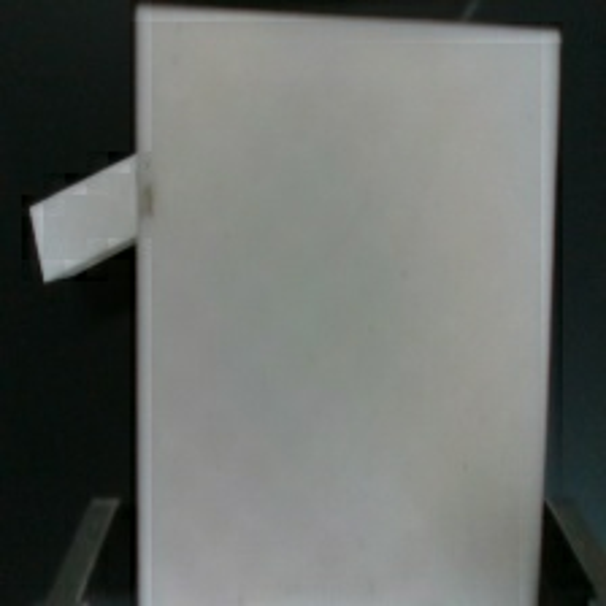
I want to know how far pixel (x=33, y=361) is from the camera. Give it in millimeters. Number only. 230
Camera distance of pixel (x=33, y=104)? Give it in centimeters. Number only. 22.2
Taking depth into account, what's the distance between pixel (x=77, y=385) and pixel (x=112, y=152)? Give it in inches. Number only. 2.9
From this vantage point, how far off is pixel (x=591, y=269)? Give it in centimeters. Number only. 24.4
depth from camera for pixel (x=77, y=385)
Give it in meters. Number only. 0.232
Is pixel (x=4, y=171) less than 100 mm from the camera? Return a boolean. false
